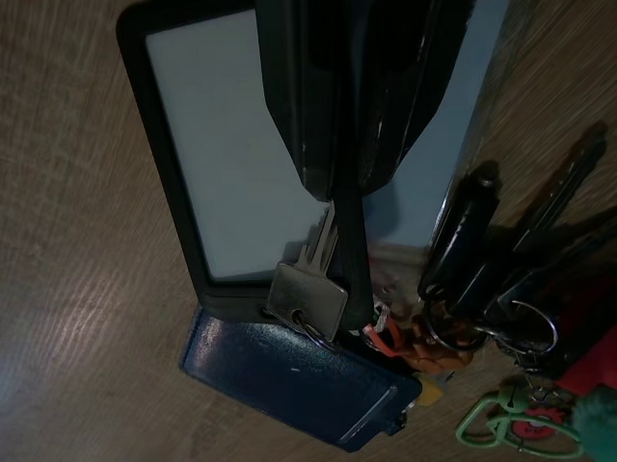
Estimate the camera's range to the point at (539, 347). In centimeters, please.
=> Somewhere near 14.3 cm.
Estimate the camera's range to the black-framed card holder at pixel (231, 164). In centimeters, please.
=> Somewhere near 12.1 cm.
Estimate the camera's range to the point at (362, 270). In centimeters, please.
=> Somewhere near 11.3 cm.
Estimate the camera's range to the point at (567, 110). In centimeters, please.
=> Somewhere near 12.1 cm.
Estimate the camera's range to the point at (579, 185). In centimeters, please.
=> Somewhere near 12.8 cm.
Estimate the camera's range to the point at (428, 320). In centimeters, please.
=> Somewhere near 16.1 cm.
